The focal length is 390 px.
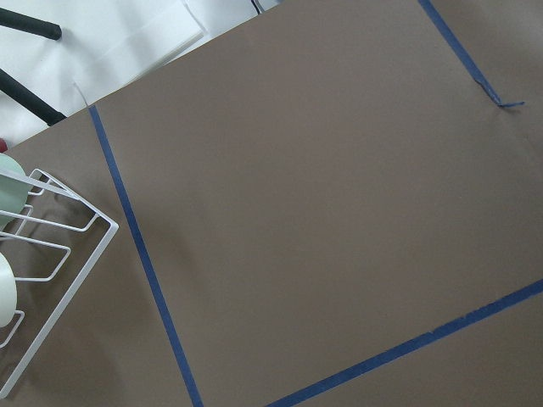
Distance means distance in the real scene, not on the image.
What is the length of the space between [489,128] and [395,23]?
0.154 m

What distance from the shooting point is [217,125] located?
45.0cm

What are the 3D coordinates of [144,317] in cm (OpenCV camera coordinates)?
(-13.5, 11.8, 41.8)

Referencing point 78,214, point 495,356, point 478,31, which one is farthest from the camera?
point 78,214

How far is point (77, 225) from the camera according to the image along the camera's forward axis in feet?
1.498

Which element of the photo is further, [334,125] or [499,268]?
[334,125]

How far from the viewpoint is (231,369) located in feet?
1.283

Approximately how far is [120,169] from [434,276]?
361mm

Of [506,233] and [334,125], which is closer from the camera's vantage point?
[506,233]

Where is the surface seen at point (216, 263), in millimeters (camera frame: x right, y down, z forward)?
(-58, 61, 416)

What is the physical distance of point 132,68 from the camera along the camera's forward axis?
0.599 meters

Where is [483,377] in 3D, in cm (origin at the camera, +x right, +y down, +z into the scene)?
(18.8, 15.3, 34.9)

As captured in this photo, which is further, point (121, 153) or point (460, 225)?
point (121, 153)

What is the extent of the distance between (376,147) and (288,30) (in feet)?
0.575

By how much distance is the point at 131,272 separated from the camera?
0.432m

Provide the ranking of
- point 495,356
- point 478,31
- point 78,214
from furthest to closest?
point 78,214 → point 478,31 → point 495,356

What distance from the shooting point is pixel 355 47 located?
0.439m

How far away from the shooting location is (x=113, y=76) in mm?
606

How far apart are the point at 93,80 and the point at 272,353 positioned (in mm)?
495

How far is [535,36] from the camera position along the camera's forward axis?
1.325 feet

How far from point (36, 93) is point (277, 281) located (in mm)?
524

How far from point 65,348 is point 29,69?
48.0 cm

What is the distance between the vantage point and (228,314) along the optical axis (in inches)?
15.85
